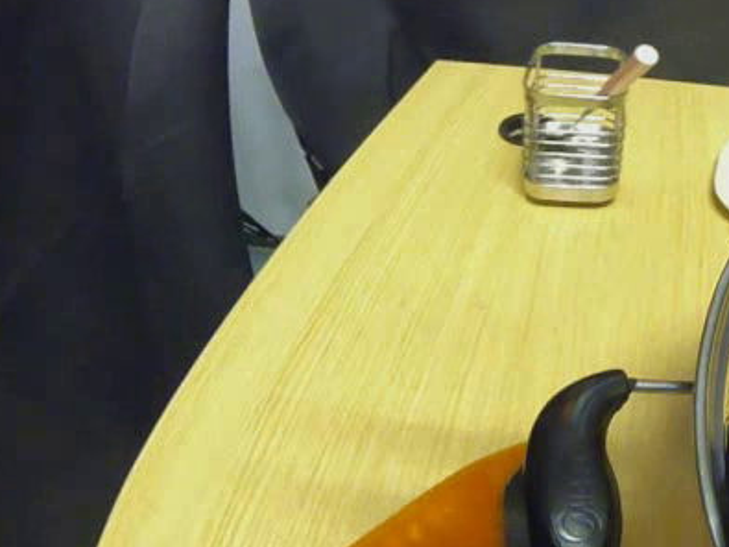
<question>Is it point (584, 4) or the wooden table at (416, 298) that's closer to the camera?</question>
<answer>The wooden table at (416, 298) is closer to the camera.</answer>
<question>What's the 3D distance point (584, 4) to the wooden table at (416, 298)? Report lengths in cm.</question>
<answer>Best guess: 48.0 cm.</answer>
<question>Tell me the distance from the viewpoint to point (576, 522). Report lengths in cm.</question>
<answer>Around 10.4 cm.</answer>
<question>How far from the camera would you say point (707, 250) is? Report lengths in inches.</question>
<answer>That's 13.6 in.</answer>
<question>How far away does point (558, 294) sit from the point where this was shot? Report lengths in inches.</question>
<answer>About 13.6 in.</answer>
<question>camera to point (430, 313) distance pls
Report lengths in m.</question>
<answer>Depth: 0.354 m.</answer>
